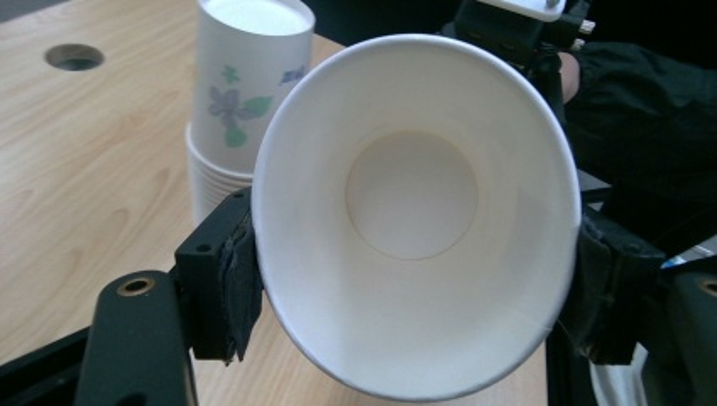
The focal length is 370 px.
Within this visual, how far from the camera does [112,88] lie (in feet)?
1.171

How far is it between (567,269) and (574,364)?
0.898 feet

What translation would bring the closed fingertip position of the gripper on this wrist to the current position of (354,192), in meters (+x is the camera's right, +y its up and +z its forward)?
(-0.011, 0.006, 0.013)

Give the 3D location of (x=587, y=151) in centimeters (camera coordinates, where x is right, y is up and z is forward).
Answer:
(20.7, 4.7, 32.9)

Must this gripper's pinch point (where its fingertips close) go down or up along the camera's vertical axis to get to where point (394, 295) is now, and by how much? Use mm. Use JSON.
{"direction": "down", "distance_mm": 24}

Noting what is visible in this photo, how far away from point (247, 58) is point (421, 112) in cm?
10.1

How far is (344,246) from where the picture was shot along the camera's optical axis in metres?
0.116

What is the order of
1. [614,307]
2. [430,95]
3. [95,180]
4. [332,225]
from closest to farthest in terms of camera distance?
[614,307] < [430,95] < [332,225] < [95,180]

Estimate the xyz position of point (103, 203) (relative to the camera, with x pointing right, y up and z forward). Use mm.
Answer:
(-193, 0, 277)

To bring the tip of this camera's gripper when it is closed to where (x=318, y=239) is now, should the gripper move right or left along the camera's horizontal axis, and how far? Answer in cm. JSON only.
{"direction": "left", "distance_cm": 2.1}

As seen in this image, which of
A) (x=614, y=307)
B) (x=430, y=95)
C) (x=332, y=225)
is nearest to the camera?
(x=614, y=307)

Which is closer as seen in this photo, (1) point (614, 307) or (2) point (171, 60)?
(1) point (614, 307)

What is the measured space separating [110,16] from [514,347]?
0.546 meters

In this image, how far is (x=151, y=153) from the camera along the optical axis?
0.320 meters

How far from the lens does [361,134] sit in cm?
10.8

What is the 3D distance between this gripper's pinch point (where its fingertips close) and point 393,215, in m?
0.014

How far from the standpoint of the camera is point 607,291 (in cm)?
7.1

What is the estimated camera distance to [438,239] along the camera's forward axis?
123 mm

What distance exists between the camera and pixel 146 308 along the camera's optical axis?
61 mm

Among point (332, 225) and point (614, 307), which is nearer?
point (614, 307)

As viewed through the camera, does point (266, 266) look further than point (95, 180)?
No

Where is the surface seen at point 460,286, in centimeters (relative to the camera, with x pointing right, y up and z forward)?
(2.8, -2.3, 10.0)

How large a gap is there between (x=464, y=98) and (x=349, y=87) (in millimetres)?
28

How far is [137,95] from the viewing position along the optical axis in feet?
1.183

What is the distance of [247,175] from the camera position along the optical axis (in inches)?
8.29

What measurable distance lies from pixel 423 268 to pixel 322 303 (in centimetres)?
3.9

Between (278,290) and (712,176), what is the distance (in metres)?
0.402
